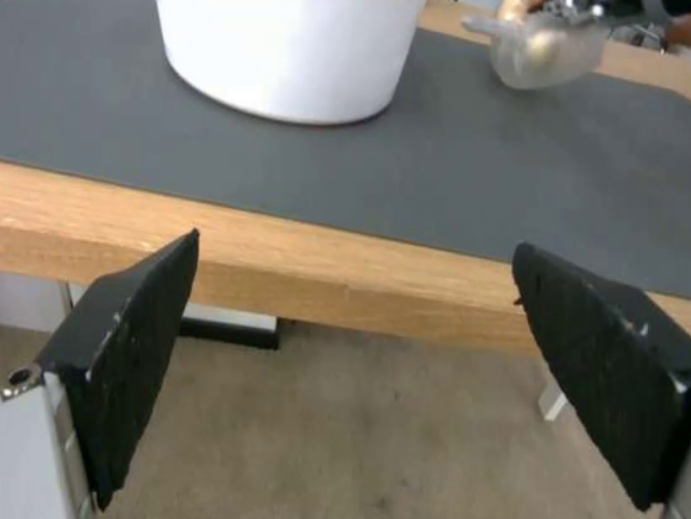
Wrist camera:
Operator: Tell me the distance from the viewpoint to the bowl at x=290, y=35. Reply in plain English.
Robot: Seen from the camera, the bowl at x=290, y=35 lies at a depth of 24.8 centimetres.
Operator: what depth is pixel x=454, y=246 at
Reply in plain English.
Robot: The distance from the camera to pixel x=454, y=246 comes out to 23.8 centimetres.
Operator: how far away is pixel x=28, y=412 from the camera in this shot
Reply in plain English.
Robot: The camera is separated from pixel x=28, y=412 by 6.6 centimetres.
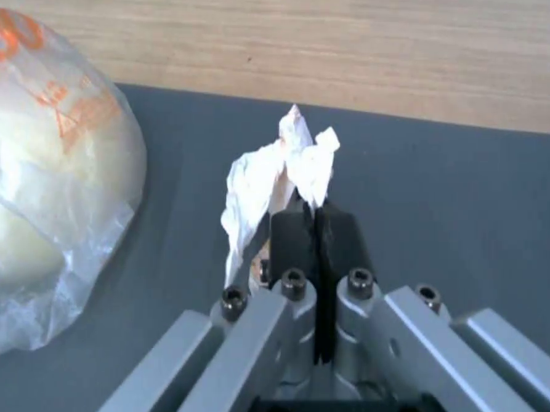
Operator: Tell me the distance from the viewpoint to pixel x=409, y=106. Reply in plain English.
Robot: Seen from the camera, pixel x=409, y=106 lies at a depth of 21.4 centimetres.
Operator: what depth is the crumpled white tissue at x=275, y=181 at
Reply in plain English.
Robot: The distance from the camera to the crumpled white tissue at x=275, y=181 comes out to 13.9 centimetres.
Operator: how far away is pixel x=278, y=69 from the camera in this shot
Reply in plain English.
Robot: The camera is separated from pixel x=278, y=69 by 22.4 centimetres.
